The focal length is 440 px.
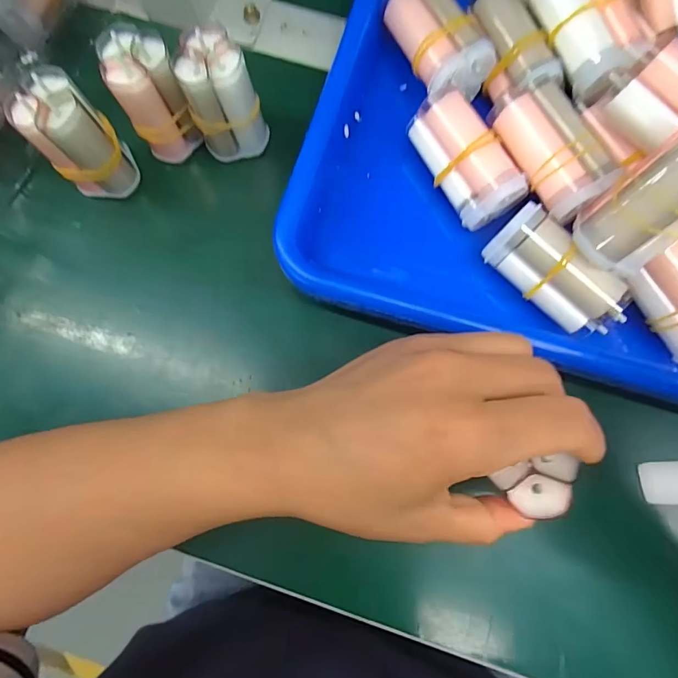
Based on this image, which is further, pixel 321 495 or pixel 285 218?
pixel 285 218

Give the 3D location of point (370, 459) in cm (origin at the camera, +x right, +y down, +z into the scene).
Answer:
(1.0, 3.9, 14.4)

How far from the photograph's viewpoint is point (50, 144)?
8.37 inches

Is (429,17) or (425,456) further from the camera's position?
(429,17)

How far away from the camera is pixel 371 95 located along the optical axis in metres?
0.25

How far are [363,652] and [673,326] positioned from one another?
22.5cm

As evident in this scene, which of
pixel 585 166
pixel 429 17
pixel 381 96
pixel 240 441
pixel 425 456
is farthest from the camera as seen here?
pixel 381 96

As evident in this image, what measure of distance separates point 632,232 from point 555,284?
0.122 ft

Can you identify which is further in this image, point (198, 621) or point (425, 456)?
point (198, 621)

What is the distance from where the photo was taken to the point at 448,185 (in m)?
0.23

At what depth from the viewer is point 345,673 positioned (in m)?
0.21

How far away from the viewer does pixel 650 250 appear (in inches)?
7.50

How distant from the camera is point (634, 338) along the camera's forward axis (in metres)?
0.24

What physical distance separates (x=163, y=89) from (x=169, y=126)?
0.02 m

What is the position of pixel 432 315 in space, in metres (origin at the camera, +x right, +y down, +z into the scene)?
(0.046, -0.011, 0.216)

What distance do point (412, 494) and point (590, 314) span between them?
0.13 metres

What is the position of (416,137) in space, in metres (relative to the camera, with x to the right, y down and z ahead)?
(0.040, -0.106, 0.230)

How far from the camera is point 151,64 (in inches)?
8.25

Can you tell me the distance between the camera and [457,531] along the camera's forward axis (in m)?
0.17

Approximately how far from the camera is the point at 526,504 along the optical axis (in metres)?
0.17

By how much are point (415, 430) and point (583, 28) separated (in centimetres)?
20.8

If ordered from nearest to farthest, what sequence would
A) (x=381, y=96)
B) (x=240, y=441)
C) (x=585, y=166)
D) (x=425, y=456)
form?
(x=425, y=456) → (x=240, y=441) → (x=585, y=166) → (x=381, y=96)

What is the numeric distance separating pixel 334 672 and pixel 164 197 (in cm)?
29.3
